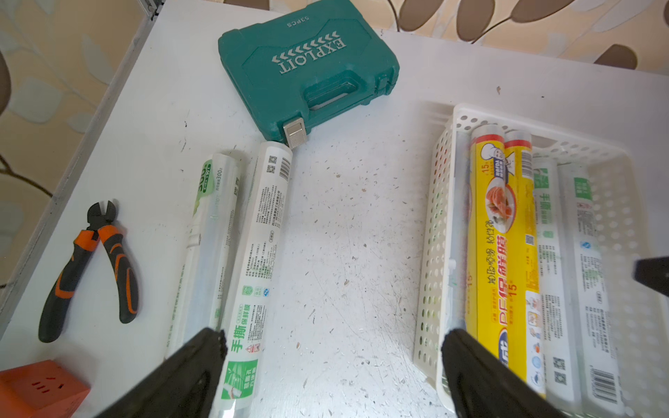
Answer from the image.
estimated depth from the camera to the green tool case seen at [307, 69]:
14.0 in
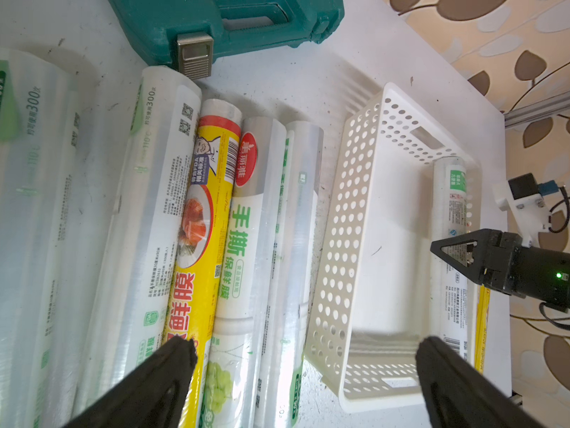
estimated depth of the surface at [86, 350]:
7.1 in
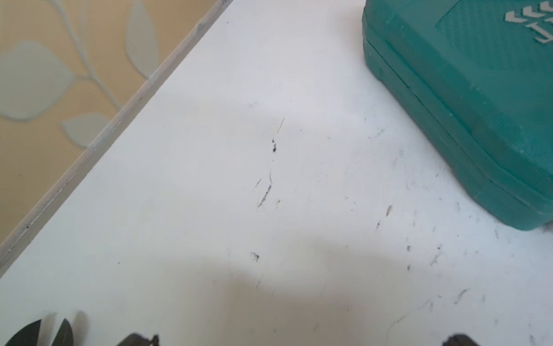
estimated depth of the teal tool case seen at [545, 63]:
6.1 in
